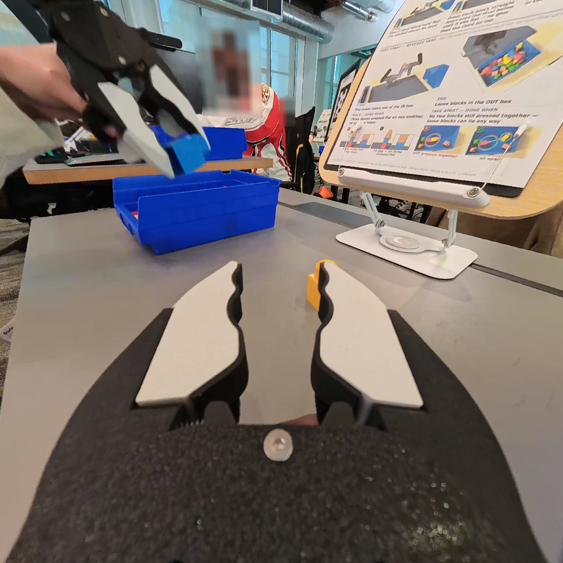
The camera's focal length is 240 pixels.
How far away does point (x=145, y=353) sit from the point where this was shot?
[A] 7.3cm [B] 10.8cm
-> A
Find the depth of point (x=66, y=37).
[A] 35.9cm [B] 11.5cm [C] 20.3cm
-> C
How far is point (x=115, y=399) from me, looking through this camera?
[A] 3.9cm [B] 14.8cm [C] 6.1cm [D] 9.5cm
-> C
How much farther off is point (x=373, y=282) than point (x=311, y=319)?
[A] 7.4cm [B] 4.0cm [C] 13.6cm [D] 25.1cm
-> A
